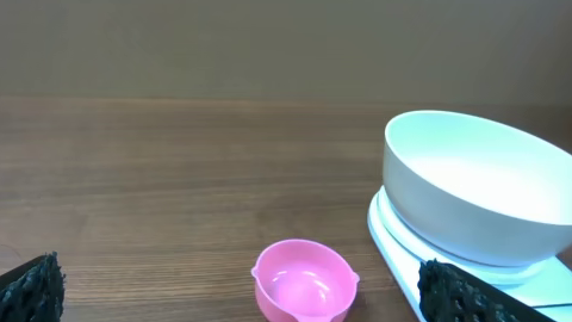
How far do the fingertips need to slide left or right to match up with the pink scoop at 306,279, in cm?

4.5 cm to the right

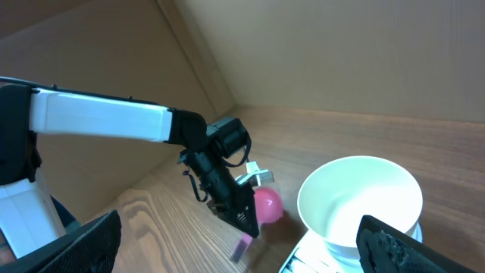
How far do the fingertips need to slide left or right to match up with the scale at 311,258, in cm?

11.3 cm to the right

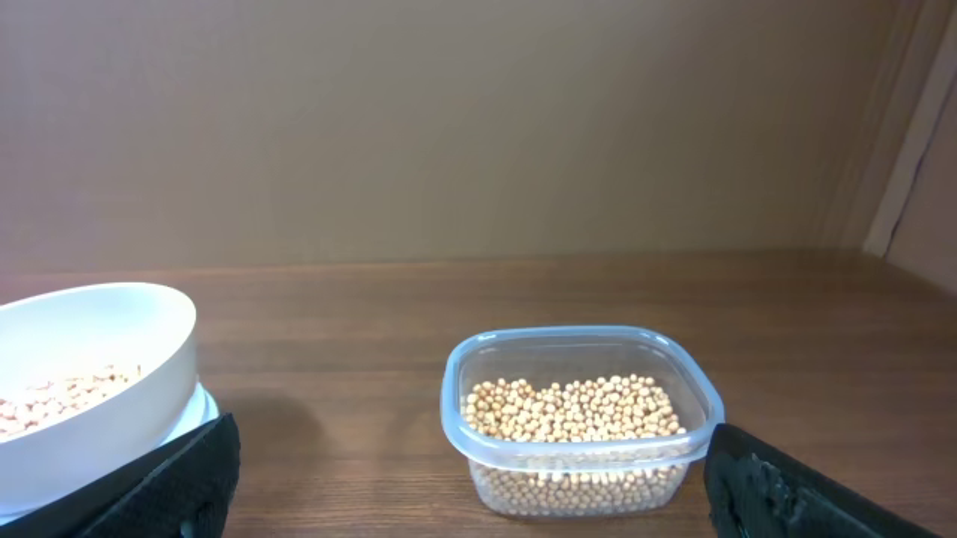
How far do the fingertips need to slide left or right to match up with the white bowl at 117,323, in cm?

26.6 cm to the left

